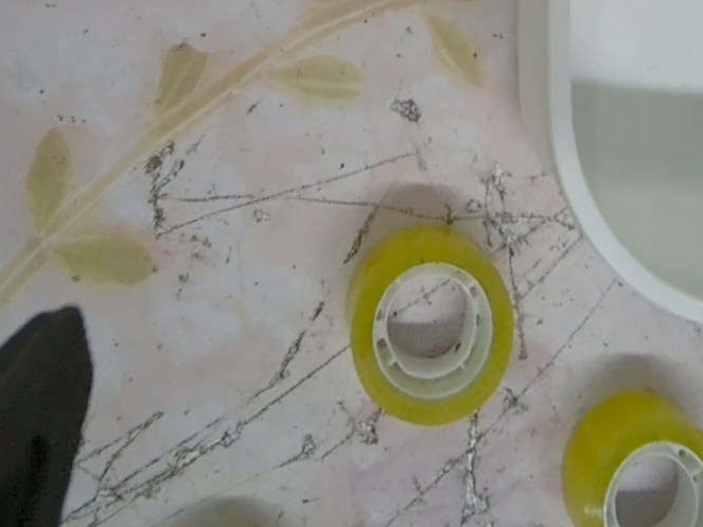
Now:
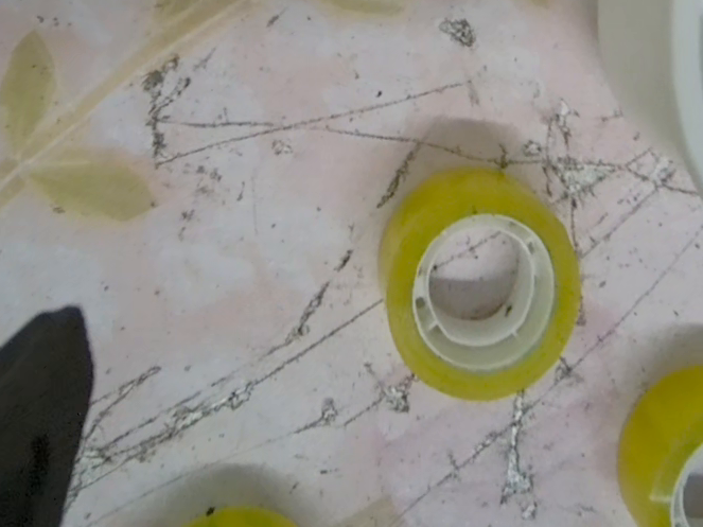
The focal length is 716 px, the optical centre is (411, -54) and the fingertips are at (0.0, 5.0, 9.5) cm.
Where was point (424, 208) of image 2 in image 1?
[381, 261]
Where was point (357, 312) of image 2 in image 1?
[330, 356]
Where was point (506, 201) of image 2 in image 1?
[449, 252]
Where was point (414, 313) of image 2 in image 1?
[375, 352]
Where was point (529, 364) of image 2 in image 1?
[475, 391]
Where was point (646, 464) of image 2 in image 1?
[582, 481]
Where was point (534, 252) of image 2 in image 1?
[475, 295]
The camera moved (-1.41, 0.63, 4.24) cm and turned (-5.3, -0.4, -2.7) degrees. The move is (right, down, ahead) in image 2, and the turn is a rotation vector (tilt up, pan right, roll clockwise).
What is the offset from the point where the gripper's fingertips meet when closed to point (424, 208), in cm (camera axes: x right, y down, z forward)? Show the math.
Match in image 1: (381, 261)
Lens distortion: small
Corrected for the turn = (381, 261) rotated by (5.3, 0.4, 2.7) degrees = (374, 183)
Parallax in x = 374 - 424 = -50 px
Pixels from centre = 374 - 411 = -37 px
Depth = (focal length · move right - pixels from centre · move ahead) / parallax = (716 · (-1.41) - (-37) · 4.24) / (-50) = (-1009.56 - (-156.88)) / (-50) = -852.68 / (-50) = 17.1 cm
Right of the camera ≈ 0.3 cm
Down from the camera ≈ 5.9 cm
Offset = (right, down, depth) - fingertips = (0.3, 5.9, 17.1) - (0.0, 5.0, 9.5) = (0.3, 0.9, 7.6) cm
Between the fingers? no
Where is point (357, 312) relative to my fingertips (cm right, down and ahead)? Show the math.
Match in image 1: (330, 356)
Lens distortion: small, but non-square pixels can throw off triangulation
Depth by eye ≈ 18.5 cm
Right of the camera ≈ -1.4 cm
Down from the camera ≈ 8.9 cm
Offset = (right, down, depth) - fingertips = (-1.4, 8.9, 18.5) - (0.0, 5.0, 9.5) = (-1.4, 3.9, 9.0) cm
Between the fingers? no
